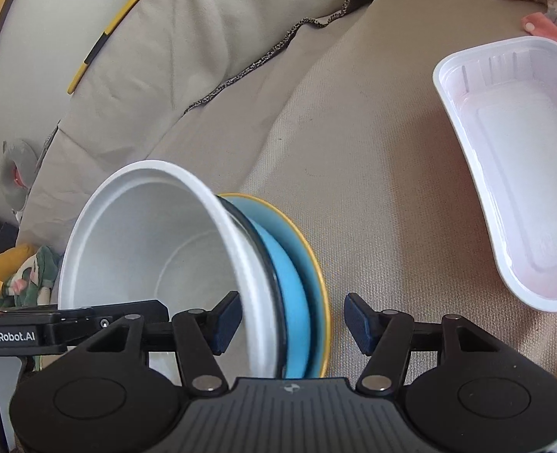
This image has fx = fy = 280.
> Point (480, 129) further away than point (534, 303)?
yes
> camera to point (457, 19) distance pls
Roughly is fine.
206 millimetres
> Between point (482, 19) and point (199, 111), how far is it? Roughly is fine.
504 millimetres
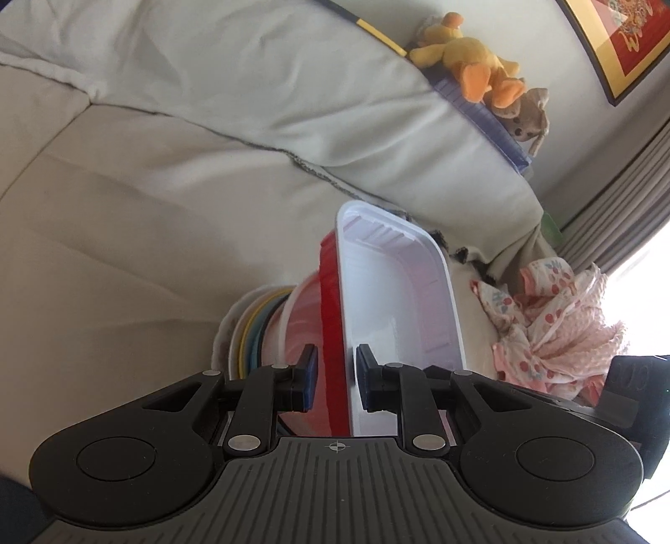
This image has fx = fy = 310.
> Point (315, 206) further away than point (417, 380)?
yes
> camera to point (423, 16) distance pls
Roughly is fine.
545 millimetres
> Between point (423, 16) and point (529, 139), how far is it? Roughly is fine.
396 millimetres
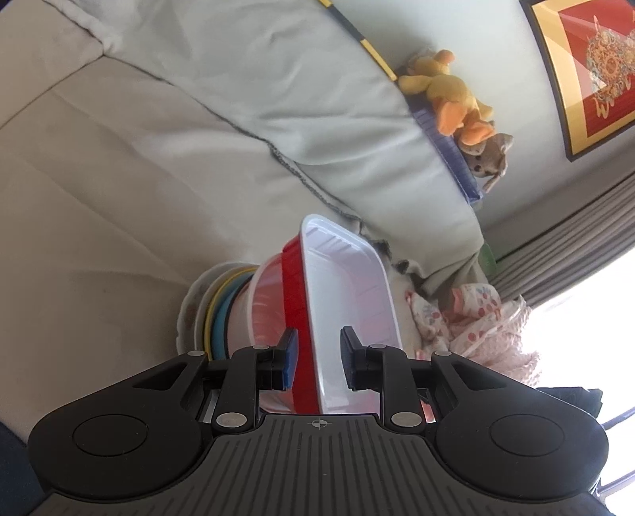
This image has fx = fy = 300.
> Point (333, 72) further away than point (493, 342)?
no
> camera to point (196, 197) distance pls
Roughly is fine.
355 millimetres
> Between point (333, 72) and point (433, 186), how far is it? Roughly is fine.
387 millimetres
